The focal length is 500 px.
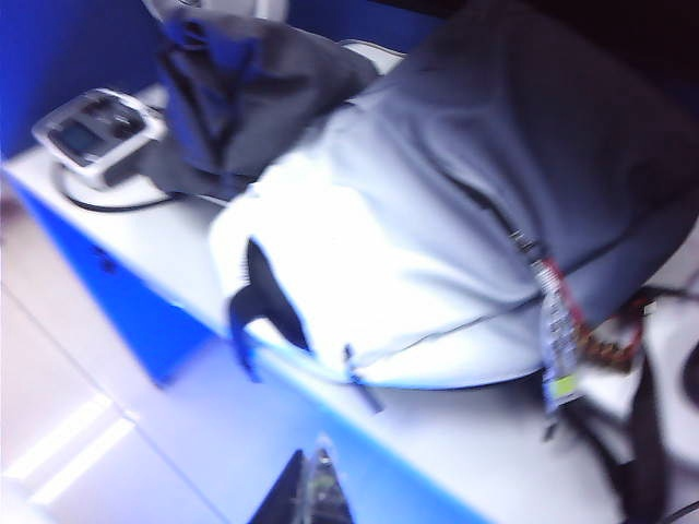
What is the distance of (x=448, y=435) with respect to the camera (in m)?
0.476

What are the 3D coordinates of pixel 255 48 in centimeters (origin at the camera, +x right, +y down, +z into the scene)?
(-10.7, -22.6, 53.1)

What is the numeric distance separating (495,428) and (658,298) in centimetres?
20.8

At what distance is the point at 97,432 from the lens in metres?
1.374

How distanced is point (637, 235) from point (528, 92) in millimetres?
164

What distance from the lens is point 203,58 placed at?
542mm

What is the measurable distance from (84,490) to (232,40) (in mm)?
1244

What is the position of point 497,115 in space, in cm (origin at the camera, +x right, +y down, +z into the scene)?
(13.3, -13.6, 46.6)

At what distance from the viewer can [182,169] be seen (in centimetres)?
64.8

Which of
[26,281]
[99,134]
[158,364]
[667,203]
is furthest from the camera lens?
[26,281]

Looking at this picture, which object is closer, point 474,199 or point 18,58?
point 474,199

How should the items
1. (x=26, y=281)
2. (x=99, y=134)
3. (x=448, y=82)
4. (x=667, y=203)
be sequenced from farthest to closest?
(x=26, y=281) → (x=99, y=134) → (x=448, y=82) → (x=667, y=203)

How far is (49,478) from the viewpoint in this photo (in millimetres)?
1295

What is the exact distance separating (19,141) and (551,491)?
931mm

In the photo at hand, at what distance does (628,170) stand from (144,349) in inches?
46.50

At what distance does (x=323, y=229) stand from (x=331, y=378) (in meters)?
0.155

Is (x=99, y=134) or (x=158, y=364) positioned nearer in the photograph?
(x=99, y=134)

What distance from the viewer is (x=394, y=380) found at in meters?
0.438

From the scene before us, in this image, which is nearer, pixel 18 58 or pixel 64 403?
pixel 18 58

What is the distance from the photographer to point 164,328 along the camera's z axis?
1.283 m

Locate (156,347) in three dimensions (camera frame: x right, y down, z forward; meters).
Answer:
(-0.520, 0.228, 1.303)

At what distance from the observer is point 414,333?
1.422 feet

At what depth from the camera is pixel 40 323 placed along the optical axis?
1638 mm
